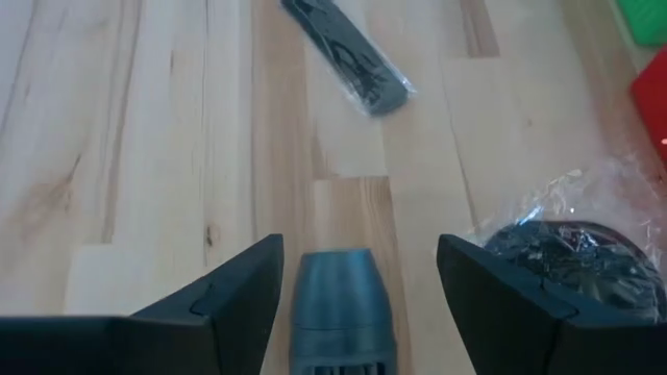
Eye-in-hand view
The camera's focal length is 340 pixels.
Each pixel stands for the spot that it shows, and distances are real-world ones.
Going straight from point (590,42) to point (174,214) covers 295 millimeters.
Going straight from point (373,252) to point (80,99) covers 203 millimeters.
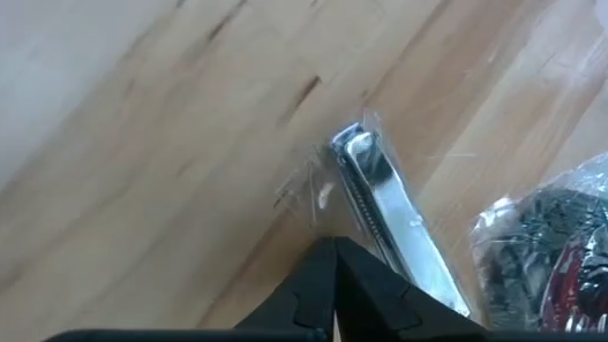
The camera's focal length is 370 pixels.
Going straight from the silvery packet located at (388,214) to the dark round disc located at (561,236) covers 78 millimeters.
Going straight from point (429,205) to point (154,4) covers 87 millimeters.
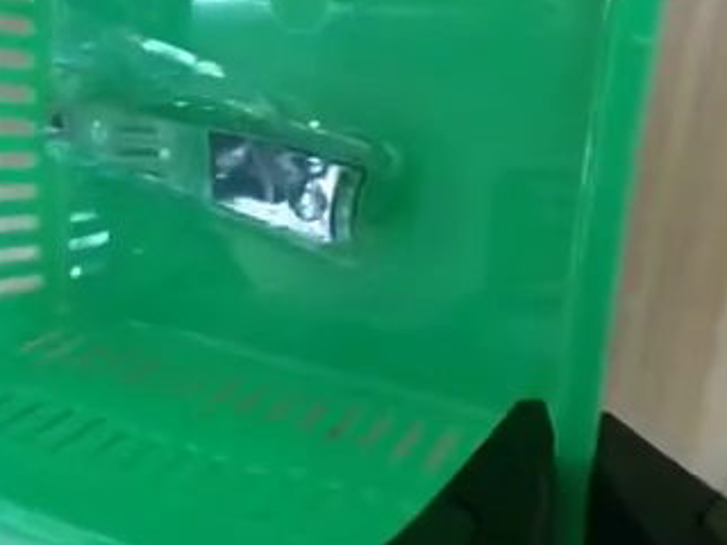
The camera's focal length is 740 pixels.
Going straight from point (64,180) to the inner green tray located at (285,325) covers 64 millimeters.
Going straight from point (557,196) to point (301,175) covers 52 millimeters.
